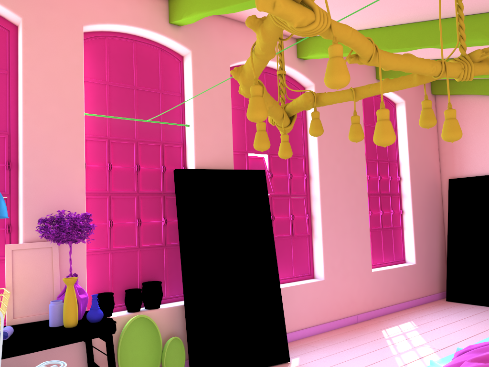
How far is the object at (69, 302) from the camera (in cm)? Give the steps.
Edges: (70, 277), (70, 327)
True span ≈ 40.6 cm
Apparent span = 327 − 277 = 50 px
Focal length ≈ 420 px
Distance = focal length × true span / apparent span = 420 × 40.6 / 50 = 341.0 cm
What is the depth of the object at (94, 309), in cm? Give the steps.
Edges: (92, 294), (100, 321)
True span ≈ 23.0 cm
Apparent span = √((100 − 92)² + (321 − 294)²) = 28 px
Distance = focal length × true span / apparent span = 420 × 23.0 / 28 = 345.0 cm
